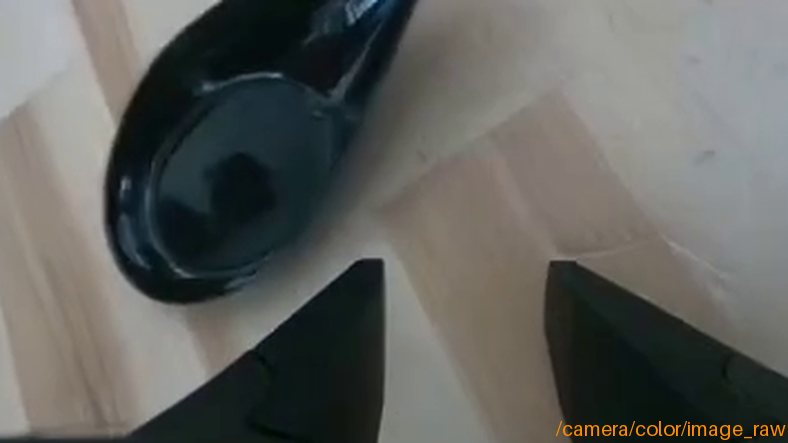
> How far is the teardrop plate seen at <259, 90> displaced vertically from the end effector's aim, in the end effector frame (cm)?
Up: 3.0 cm
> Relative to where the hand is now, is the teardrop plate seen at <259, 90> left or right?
Left
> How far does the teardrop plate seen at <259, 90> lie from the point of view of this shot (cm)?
About 10.3 cm
